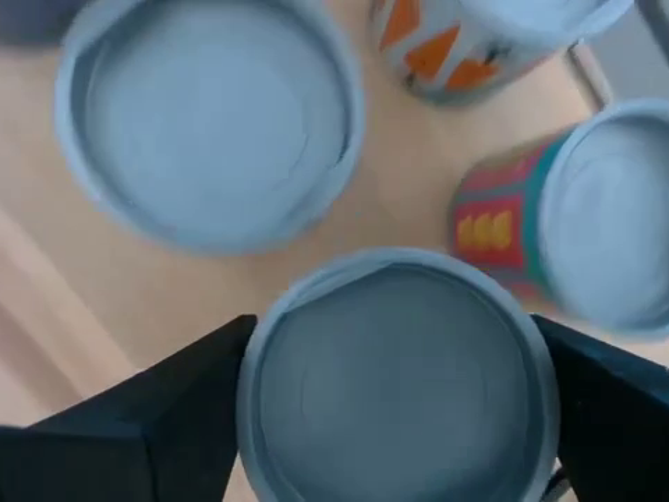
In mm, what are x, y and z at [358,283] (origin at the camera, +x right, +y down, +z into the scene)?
(5, 7, 95)

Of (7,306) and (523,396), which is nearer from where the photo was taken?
(523,396)

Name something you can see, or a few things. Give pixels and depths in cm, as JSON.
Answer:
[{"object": "silver-topped can", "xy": [396, 370], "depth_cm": 9.4}]

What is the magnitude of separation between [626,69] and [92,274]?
0.927 feet

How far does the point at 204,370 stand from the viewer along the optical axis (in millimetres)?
77

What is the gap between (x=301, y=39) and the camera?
110 mm

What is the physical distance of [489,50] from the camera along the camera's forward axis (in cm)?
12.6

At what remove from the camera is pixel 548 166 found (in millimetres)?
117

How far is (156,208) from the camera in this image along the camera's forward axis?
107 millimetres

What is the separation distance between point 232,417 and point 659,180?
12.5 centimetres

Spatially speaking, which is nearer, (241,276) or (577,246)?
(577,246)

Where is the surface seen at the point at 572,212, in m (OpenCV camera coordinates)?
(0.062, -0.010, 0.117)

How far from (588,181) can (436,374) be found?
0.222ft

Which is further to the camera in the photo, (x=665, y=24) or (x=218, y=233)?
(x=665, y=24)

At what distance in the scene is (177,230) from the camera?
108mm

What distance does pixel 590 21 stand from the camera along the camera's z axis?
11.7 centimetres

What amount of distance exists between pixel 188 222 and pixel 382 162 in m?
0.105

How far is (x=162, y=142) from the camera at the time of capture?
0.107 m
